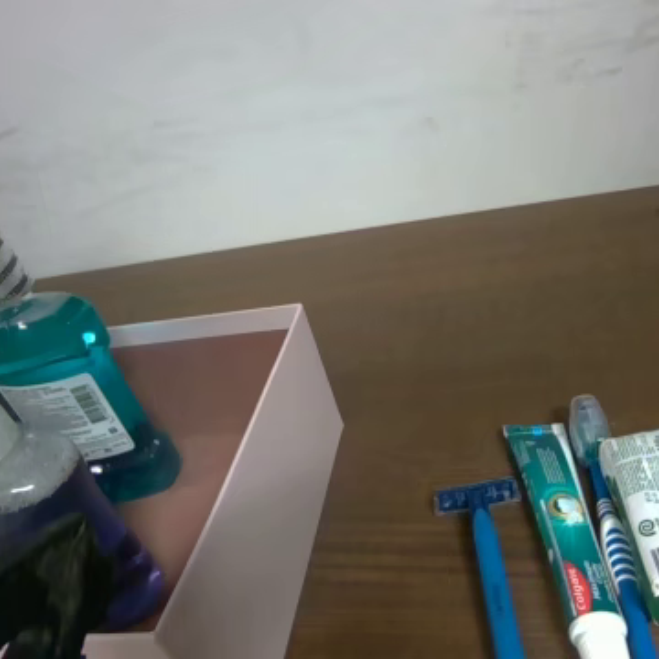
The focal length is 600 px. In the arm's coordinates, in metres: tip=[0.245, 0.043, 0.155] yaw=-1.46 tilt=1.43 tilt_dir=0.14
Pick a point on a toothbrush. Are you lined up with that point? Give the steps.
Toothbrush: at (608, 537)
Spot straight below the gripper: below the picture
Error right in the picture ≈ 0.067 m
Error up in the picture ≈ 0.107 m
Picture right, in the arm's axes = (cos(yaw), sin(yaw)) = (cos(-1.46), sin(-1.46)) = (0.111, -0.994)
Picture up, in the arm's axes = (-sin(yaw), cos(yaw)) = (0.994, 0.111)
Move = error right × picture right + error up × picture up = 0.067 × (0.111, -0.994) + 0.107 × (0.994, 0.111) = (0.114, -0.055) m
Goal = tip + move = (0.245, 0.043) + (0.114, -0.055) = (0.359, -0.012) m
Length of the move = √(0.114² + (-0.055)²) = 0.127 m
Lined up (within 0.02 m)? 0.127 ≥ 0.02, so no
